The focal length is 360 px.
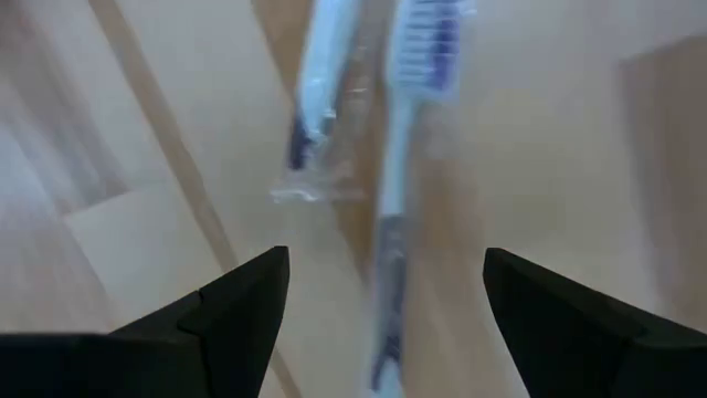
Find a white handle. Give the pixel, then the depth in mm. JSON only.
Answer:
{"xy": [315, 76], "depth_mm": 94}

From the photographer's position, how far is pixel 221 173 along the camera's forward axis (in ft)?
0.35

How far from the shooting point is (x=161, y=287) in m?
0.12

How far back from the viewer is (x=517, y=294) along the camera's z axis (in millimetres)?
87

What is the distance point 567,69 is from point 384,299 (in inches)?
3.36

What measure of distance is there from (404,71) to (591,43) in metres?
0.05

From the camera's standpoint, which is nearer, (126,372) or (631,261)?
(126,372)

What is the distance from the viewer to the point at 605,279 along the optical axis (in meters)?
0.11

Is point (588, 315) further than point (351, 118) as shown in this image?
No

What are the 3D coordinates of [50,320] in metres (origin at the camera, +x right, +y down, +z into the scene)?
(-0.107, 0.042, 0.126)

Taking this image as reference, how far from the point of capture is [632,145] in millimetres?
101

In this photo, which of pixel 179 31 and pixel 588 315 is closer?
pixel 588 315

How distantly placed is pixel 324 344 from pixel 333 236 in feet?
0.13

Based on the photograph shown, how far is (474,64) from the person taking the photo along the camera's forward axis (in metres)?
0.10

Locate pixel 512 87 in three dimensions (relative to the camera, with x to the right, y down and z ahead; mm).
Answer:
(44, -31, 98)

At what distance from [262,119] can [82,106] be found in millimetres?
54

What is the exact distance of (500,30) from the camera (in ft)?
0.31

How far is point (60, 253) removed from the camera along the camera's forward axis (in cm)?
11.9
